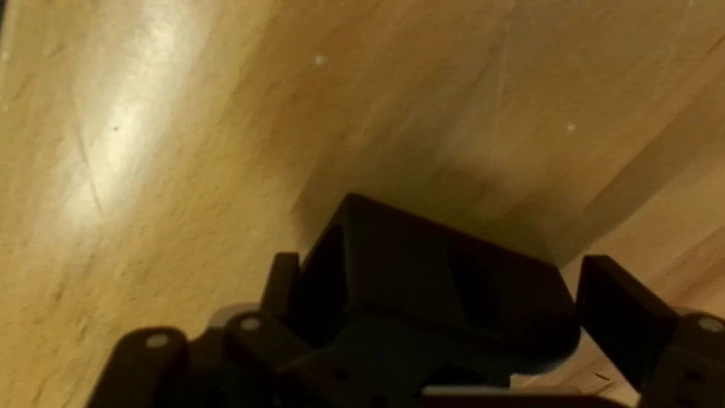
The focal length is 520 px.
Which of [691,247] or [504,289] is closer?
[504,289]

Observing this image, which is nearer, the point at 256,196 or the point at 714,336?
the point at 714,336

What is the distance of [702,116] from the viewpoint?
0.147 metres

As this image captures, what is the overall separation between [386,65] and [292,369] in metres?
0.077

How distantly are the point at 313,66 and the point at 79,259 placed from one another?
101mm

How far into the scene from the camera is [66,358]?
0.653 ft

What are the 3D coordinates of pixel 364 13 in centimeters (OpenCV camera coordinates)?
(0.0, -4.5, 12.2)

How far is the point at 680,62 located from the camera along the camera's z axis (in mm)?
136

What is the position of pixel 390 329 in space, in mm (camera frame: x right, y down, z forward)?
(7, 31, 129)

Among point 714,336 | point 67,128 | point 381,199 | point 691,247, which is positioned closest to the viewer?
point 714,336

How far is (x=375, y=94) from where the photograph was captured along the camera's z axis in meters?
0.136

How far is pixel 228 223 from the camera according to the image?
0.526ft

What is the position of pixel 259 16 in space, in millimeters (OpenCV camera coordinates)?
(-24, -44, 121)

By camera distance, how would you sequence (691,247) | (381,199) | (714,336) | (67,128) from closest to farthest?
1. (714,336)
2. (67,128)
3. (381,199)
4. (691,247)

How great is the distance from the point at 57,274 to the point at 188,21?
4.03 inches

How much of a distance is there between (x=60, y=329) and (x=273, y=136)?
0.117m

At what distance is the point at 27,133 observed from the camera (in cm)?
13.6

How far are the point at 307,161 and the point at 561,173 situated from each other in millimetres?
75

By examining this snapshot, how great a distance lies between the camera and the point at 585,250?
17.8 centimetres

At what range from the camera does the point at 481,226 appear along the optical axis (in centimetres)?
16.8

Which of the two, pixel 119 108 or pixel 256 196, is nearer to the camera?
pixel 119 108

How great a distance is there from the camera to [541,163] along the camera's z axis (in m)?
0.154

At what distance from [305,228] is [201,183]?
0.113 ft
